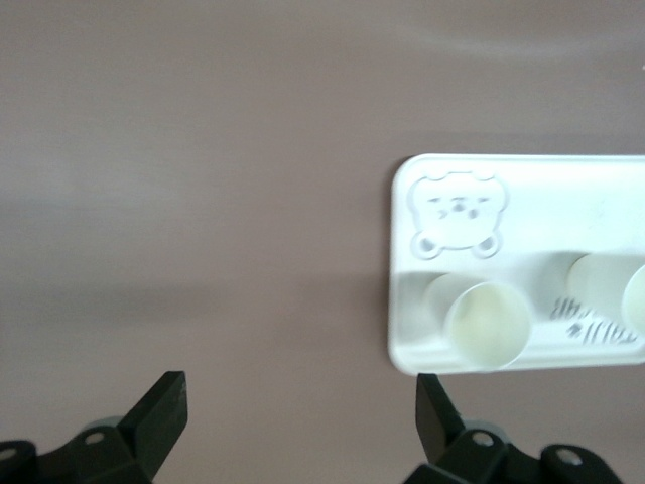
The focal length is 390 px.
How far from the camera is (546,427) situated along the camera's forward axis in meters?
0.433

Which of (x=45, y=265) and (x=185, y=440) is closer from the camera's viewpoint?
(x=45, y=265)

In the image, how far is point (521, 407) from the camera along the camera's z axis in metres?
0.427

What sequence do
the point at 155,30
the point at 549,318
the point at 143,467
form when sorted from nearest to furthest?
the point at 143,467
the point at 155,30
the point at 549,318

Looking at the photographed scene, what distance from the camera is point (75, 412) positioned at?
37.8cm

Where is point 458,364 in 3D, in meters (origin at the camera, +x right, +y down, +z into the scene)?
(0.139, 0.124, 0.408)

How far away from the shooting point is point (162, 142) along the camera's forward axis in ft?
1.167

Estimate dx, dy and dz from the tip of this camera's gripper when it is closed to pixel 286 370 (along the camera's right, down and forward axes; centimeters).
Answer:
(-2.9, 6.3, 23.0)

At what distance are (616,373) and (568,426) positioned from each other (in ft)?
0.259

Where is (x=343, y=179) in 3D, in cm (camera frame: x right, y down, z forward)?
(1.7, -6.4, 37.6)

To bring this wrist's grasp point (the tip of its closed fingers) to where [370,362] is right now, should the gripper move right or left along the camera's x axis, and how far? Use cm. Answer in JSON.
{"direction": "right", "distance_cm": 5.6}

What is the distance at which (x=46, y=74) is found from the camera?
0.339 metres

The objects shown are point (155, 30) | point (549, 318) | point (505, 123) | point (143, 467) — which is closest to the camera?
point (143, 467)

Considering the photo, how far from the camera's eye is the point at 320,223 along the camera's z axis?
14.93 inches

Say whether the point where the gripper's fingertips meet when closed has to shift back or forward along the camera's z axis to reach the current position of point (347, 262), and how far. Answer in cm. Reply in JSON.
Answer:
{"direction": "forward", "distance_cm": 22.2}

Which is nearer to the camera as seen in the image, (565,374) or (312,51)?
(312,51)

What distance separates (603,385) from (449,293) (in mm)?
238

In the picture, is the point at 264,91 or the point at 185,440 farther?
the point at 185,440

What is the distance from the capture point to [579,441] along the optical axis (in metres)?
0.440

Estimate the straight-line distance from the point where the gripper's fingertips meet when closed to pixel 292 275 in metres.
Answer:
0.222

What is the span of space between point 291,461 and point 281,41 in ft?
1.362

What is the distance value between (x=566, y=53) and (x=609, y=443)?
0.428m

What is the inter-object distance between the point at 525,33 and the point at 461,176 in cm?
15.1

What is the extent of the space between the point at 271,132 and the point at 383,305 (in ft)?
0.658

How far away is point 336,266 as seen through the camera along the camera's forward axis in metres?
0.386

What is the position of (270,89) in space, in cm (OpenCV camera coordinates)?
(-5.1, -14.5, 35.9)

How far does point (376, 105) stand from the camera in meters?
0.371
